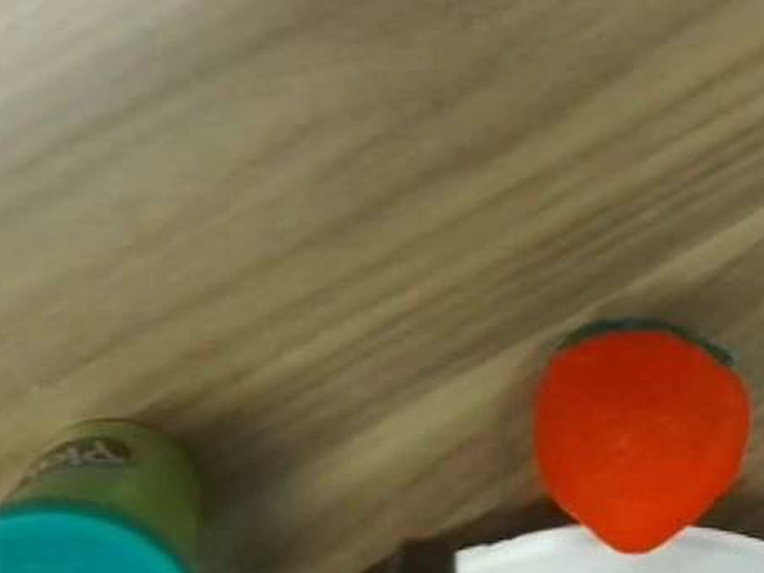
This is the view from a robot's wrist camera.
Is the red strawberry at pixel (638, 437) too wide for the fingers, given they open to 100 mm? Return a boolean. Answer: False
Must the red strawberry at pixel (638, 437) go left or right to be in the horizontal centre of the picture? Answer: Left.
